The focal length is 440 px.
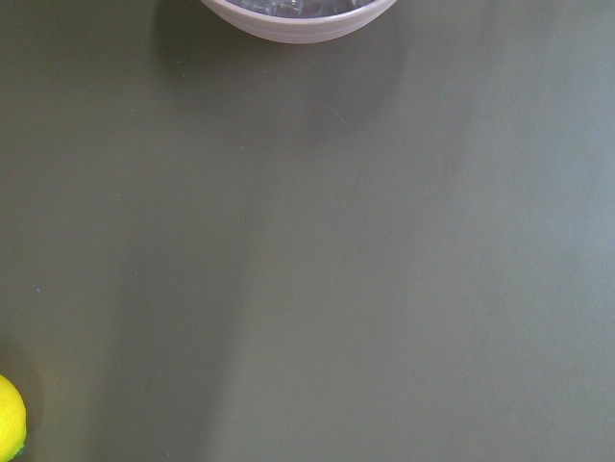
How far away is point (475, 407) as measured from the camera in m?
0.35

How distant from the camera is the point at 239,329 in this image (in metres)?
0.35

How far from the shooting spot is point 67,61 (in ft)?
1.16

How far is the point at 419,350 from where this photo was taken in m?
0.35

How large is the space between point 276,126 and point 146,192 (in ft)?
0.38

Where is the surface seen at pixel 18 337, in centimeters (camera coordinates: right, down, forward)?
(-22.6, 8.4, 34.4)

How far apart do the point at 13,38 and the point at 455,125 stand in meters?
0.36

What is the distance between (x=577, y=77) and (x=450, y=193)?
145mm

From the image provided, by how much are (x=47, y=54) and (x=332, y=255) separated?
0.917 feet

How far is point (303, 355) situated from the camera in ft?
1.15

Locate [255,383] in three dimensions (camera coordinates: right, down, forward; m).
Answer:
(-0.042, 0.120, 0.348)

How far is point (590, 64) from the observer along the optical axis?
368 mm

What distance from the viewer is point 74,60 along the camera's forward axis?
1.165 feet

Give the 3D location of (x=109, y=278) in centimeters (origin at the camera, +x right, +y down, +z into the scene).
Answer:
(-15.7, 3.8, 34.9)

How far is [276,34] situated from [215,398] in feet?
0.89

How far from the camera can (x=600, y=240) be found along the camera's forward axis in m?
0.36

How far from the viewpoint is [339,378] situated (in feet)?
1.15

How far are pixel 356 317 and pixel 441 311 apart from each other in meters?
0.07
